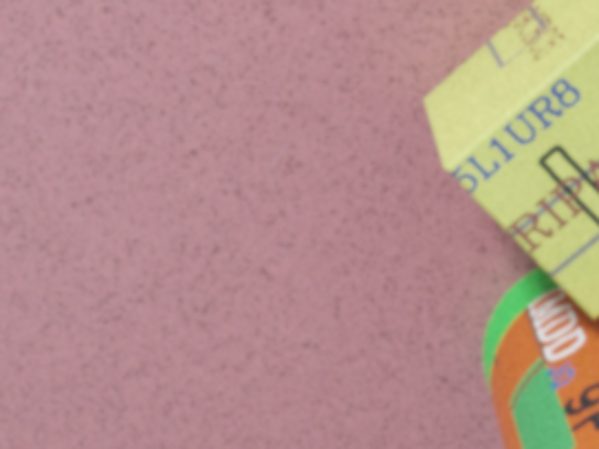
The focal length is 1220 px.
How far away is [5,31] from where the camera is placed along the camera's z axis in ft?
0.974

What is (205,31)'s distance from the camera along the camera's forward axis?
29.6 centimetres

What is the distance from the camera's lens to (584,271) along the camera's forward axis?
0.262 metres

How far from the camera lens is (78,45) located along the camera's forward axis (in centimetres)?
29.8

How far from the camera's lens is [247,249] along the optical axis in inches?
12.52
